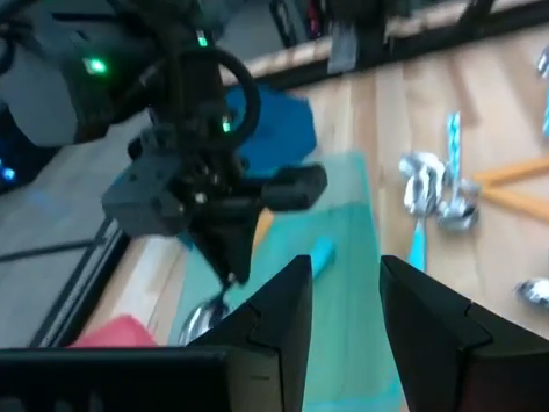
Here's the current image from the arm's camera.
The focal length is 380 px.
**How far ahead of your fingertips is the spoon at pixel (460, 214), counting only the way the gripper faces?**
251 mm in the pointing direction.

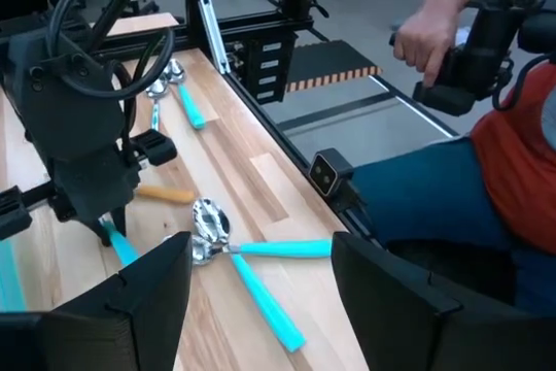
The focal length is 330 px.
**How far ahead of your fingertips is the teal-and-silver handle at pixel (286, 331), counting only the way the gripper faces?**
151 mm in the pointing direction.

